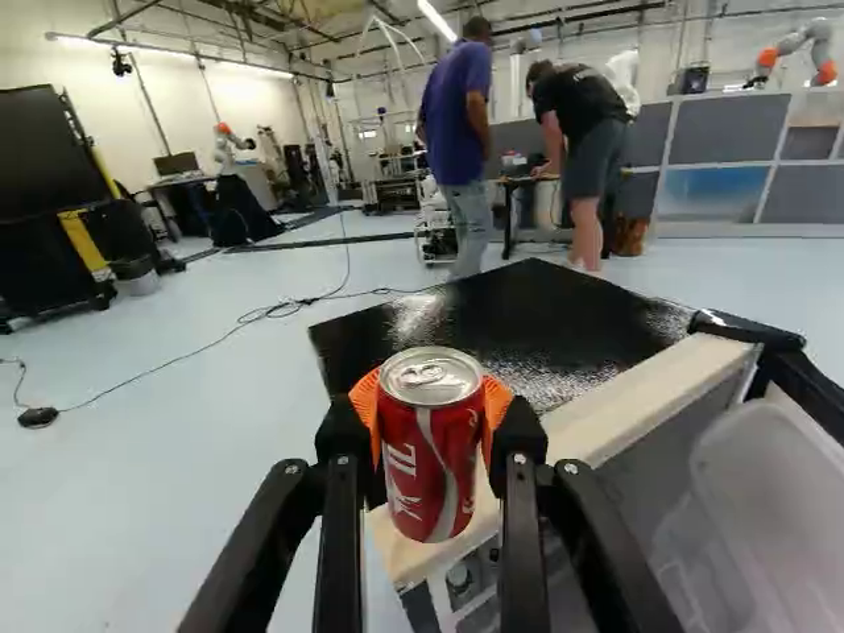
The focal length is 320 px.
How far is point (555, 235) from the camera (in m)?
3.450
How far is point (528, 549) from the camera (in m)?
0.094
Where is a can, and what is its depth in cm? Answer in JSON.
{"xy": [429, 385], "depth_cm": 16.4}
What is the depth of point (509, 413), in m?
0.151
